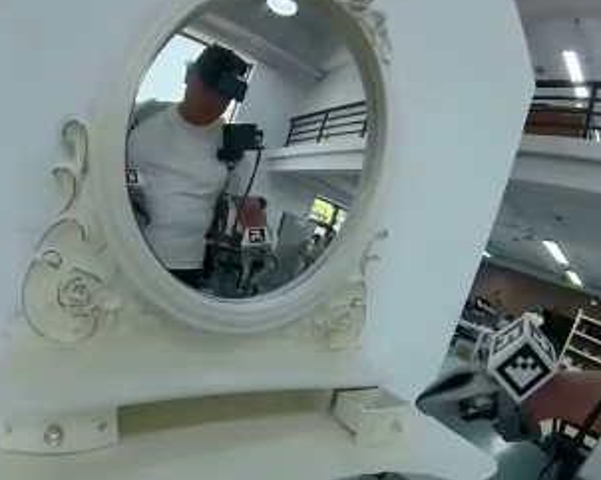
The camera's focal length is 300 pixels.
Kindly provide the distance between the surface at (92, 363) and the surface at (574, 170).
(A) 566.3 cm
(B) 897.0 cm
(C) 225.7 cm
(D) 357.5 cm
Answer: (D) 357.5 cm
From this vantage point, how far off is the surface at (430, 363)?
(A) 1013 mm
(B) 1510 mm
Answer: (A) 1013 mm
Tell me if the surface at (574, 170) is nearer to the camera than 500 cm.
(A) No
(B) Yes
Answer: (B) Yes
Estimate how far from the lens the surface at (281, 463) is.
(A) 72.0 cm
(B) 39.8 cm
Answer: (B) 39.8 cm
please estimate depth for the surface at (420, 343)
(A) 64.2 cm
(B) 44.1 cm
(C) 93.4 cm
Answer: (C) 93.4 cm
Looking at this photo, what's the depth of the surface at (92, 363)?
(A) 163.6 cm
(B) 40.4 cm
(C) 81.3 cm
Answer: (B) 40.4 cm
